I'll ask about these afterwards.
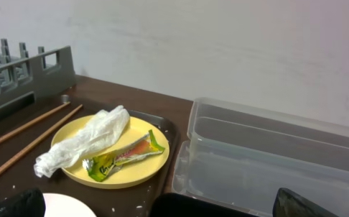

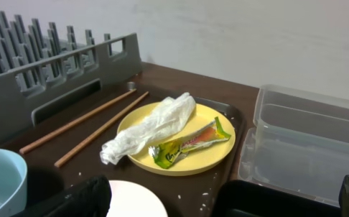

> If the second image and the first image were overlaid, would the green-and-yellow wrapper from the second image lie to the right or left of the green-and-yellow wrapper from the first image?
right
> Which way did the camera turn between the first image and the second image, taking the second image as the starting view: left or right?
right
